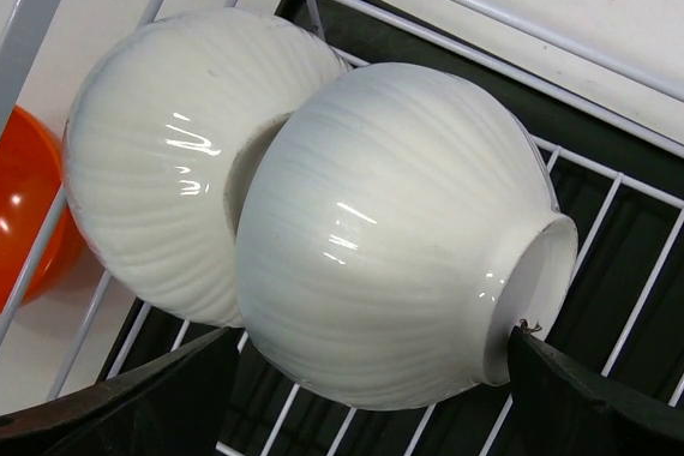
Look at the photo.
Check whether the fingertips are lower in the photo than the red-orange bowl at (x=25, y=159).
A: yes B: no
A
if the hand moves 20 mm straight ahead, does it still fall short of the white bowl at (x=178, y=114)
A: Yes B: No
A
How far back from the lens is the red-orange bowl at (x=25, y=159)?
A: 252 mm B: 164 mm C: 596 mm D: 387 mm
A
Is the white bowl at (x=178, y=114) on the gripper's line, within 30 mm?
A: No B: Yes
A
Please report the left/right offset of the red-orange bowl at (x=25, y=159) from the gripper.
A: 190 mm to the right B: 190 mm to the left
B
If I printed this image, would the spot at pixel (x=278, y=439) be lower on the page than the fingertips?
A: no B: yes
B
